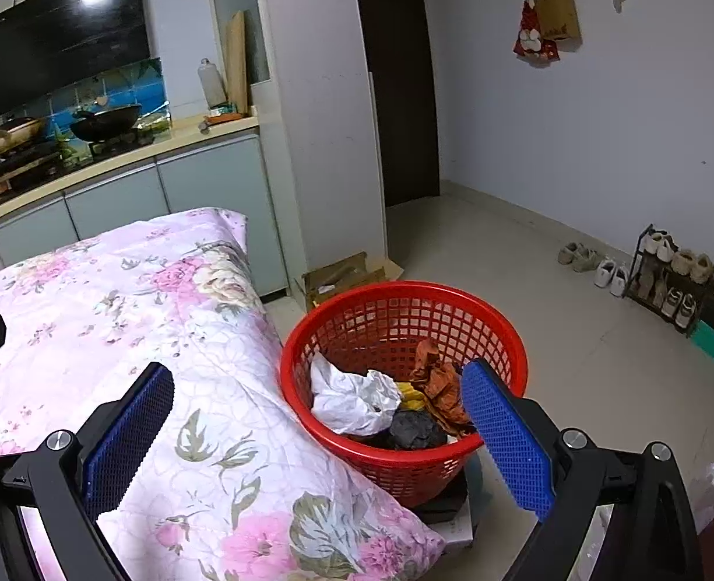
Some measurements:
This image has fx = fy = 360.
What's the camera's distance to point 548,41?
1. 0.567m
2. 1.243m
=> 2.
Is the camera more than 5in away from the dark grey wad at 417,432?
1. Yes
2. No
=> 1.
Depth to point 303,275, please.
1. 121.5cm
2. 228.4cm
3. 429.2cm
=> 1.
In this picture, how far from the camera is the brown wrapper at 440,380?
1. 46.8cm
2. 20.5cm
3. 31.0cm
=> 3.
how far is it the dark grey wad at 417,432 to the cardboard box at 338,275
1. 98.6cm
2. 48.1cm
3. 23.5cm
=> 1.
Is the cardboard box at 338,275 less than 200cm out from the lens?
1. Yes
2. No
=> 1.
